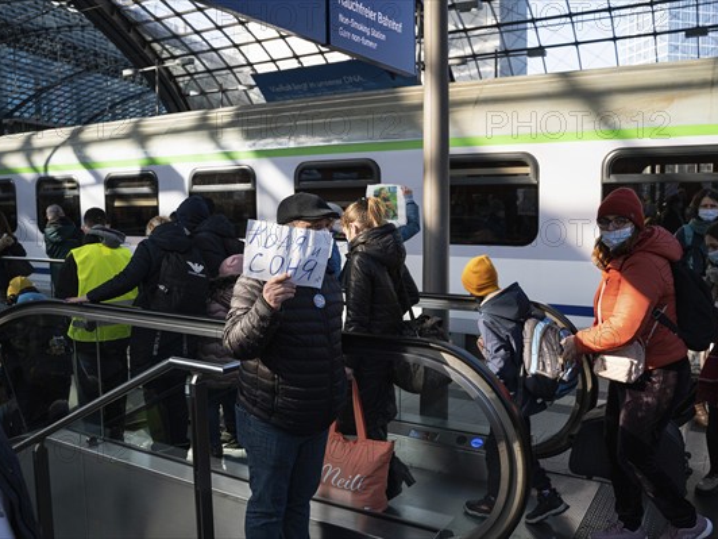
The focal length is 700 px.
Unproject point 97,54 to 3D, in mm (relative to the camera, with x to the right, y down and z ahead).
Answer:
(-13068, -10736, 34676)

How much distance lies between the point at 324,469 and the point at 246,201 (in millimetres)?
5413

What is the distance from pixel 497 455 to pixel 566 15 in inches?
1015

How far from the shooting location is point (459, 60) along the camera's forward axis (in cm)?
3013

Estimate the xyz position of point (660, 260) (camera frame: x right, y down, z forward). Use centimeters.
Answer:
(133, -4, 310)

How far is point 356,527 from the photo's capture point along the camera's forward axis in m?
3.46

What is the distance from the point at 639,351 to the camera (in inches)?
121

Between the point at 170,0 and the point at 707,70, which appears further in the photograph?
the point at 170,0

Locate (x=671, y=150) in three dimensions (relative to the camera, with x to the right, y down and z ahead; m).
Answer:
(2.75, -1.05, 6.19)

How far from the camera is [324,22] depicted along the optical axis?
631cm

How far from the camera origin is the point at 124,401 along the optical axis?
3863 millimetres

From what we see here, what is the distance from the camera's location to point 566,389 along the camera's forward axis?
3662mm

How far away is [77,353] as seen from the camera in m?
4.60

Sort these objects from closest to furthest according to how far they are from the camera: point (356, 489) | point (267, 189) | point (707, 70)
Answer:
1. point (356, 489)
2. point (707, 70)
3. point (267, 189)

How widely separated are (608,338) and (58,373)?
146 inches

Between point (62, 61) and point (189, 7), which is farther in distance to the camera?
point (62, 61)

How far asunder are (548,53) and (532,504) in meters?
27.5

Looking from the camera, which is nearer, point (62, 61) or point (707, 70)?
point (707, 70)

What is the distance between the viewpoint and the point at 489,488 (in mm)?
3136

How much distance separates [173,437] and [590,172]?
15.0 feet

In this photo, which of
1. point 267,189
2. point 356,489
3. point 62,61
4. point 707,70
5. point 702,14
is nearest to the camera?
point 356,489

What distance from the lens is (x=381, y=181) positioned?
24.8ft

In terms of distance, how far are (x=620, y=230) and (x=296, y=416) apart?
66.3 inches
